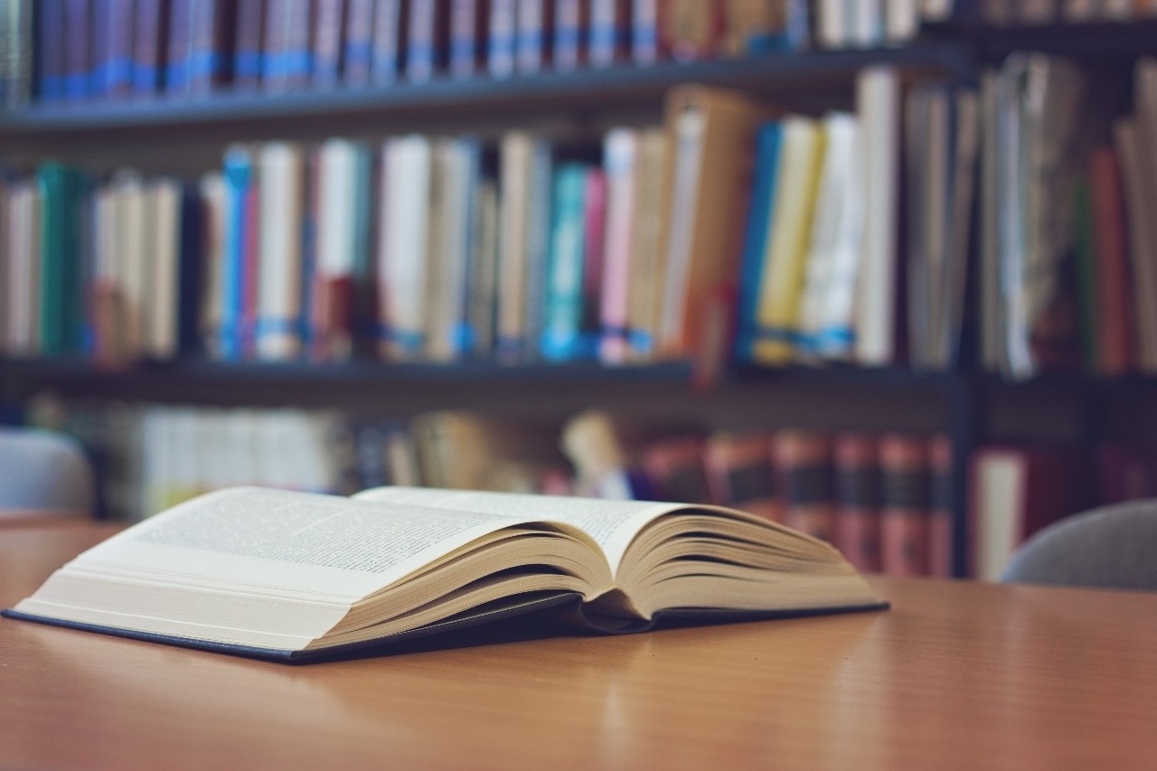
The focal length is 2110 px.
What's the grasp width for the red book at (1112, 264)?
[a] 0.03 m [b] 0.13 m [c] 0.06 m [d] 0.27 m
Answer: [a]
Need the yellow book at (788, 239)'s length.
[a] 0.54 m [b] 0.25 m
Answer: [b]
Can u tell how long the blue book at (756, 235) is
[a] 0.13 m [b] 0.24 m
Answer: [b]
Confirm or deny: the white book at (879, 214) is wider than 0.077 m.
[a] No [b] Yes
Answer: [a]
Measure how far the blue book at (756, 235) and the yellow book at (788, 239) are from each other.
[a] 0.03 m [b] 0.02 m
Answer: [a]
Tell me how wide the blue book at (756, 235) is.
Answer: 0.02 m
